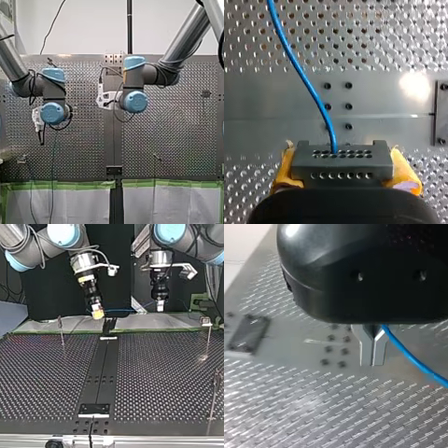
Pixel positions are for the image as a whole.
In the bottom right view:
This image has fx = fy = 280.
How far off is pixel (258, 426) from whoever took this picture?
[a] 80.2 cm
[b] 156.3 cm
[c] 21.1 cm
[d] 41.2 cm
[d] 41.2 cm
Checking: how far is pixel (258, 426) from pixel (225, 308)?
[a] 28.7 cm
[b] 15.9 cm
[a] 28.7 cm
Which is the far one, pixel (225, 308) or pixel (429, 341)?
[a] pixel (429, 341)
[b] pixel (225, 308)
[b] pixel (225, 308)
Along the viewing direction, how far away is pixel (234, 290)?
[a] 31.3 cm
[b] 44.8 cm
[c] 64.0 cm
[c] 64.0 cm
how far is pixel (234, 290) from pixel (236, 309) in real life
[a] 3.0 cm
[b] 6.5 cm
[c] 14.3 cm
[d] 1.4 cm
[b] 6.5 cm
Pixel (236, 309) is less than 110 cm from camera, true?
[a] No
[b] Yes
[b] Yes
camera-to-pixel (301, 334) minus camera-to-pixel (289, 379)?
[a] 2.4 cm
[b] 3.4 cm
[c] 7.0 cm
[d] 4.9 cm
[c] 7.0 cm
